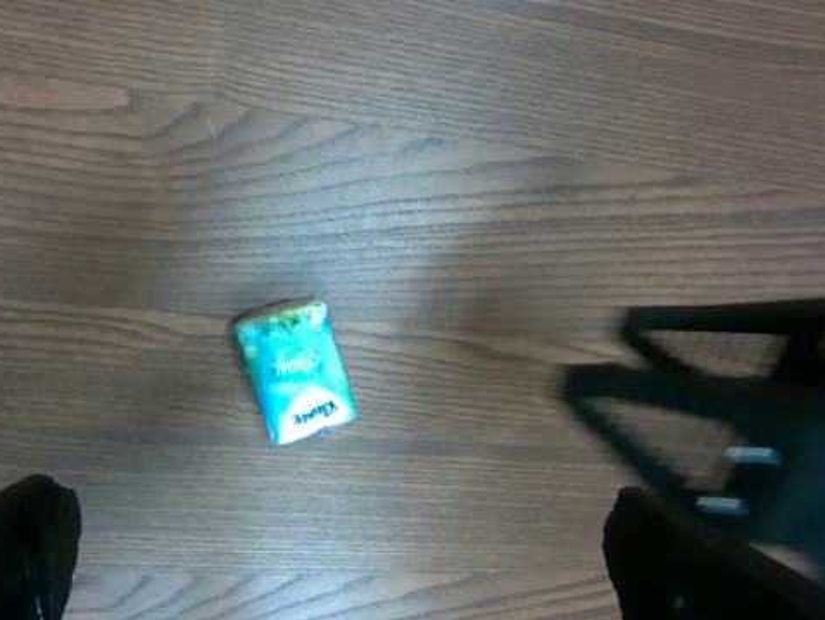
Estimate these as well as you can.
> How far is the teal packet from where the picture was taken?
31.0 centimeters
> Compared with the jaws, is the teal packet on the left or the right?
left
